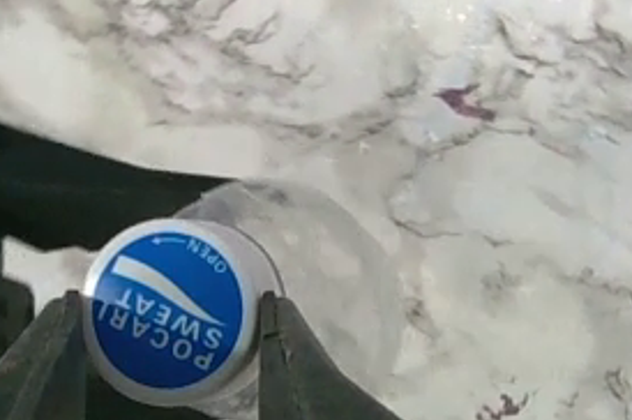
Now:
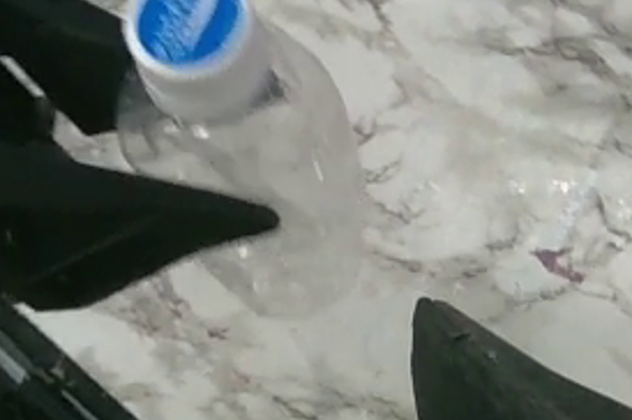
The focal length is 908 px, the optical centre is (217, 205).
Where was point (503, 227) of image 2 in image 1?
[401, 71]
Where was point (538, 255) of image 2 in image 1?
[443, 96]
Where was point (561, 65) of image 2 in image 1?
out of view
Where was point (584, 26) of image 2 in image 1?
out of view
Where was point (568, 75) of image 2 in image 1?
out of view
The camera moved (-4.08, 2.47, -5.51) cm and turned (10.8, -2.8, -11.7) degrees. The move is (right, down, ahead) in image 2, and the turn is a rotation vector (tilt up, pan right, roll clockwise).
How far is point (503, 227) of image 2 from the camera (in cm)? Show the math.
In image 1: (401, 71)
Lens distortion: small
Corrected for the turn = (401, 71) rotated by (-10.8, 2.8, 11.7) degrees = (452, 286)
Shift in y = 286 - 227 = 59 px
Pixels from centre = 286 - 205 = 81 px
Depth = (focal length * move down - pixels from centre * move ahead) / shift = (908 * 2.47 - 81 * (-5.51)) / 59 = (2242.76 - (-446.31)) / 59 = 2689.07 / 59 = 45.6 cm
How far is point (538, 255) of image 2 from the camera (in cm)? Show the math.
In image 1: (443, 96)
Lens distortion: small
Corrected for the turn = (443, 96) rotated by (-10.8, 2.8, 11.7) degrees = (491, 320)
Shift in y = 320 - 255 = 65 px
Pixels from centre = 320 - 205 = 115 px
Depth = (focal length * move down - pixels from centre * move ahead) / shift = (908 * 2.47 - 115 * (-5.51)) / 65 = (2242.76 - (-633.65)) / 65 = 2876.41 / 65 = 44.3 cm
